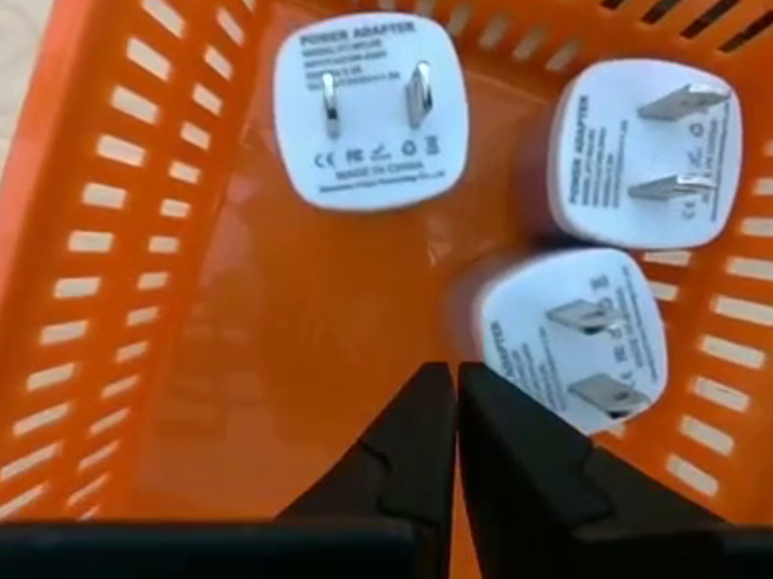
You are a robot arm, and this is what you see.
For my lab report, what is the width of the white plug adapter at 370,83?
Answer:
Probably around 3.0 centimeters.
